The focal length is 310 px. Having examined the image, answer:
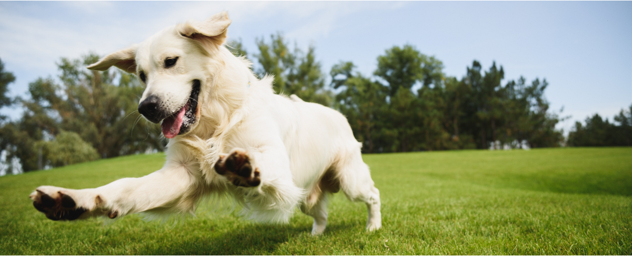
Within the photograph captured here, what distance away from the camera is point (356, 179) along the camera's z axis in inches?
161

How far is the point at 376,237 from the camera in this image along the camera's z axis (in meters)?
3.62

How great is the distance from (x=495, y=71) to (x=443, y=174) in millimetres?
37675

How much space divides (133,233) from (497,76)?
5006 cm

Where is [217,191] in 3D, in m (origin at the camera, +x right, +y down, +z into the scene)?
(-0.91, 0.59, 2.87)

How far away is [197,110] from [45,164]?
3528cm

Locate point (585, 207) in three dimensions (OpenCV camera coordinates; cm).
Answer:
(458, 135, 526)

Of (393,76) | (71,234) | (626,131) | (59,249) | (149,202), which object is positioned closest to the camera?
(149,202)

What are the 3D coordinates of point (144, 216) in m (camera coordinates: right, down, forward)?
(-1.41, 0.73, 2.53)

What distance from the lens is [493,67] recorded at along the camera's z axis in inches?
1764

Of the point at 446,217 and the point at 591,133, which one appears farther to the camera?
the point at 591,133

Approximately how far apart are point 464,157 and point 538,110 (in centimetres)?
3149

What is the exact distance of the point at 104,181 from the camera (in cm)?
1215

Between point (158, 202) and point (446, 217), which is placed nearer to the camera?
point (158, 202)

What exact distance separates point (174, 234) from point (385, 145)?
4182 centimetres

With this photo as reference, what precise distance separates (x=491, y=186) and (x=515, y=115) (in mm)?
38306

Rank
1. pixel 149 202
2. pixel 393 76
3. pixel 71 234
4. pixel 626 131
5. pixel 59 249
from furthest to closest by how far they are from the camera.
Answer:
pixel 393 76 > pixel 626 131 > pixel 71 234 > pixel 59 249 > pixel 149 202

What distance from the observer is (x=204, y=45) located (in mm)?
2658

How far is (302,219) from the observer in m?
5.36

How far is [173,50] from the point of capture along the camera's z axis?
253 centimetres

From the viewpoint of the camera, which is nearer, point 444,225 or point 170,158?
point 170,158

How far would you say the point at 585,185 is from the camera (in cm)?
985

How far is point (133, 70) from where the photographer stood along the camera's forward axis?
3.14 meters
